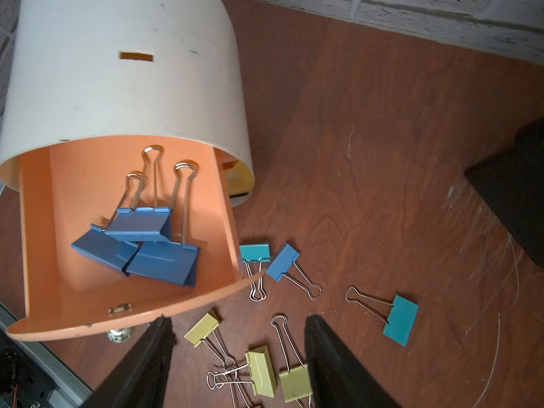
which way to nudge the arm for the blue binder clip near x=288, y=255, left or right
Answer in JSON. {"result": "right"}
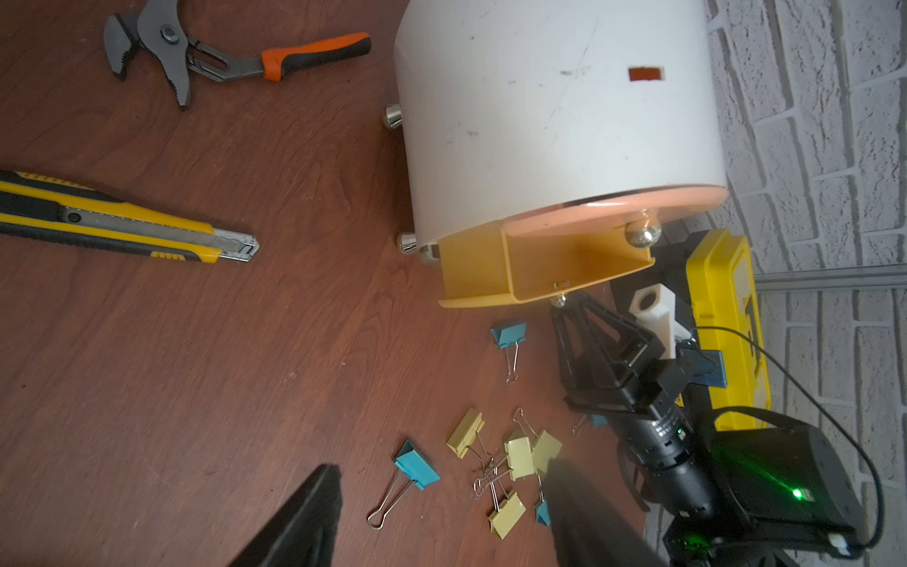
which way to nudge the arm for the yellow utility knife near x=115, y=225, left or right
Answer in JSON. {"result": "left"}
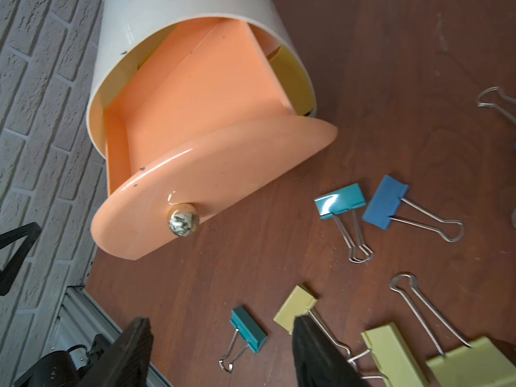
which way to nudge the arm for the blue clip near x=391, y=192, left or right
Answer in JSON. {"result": "right"}
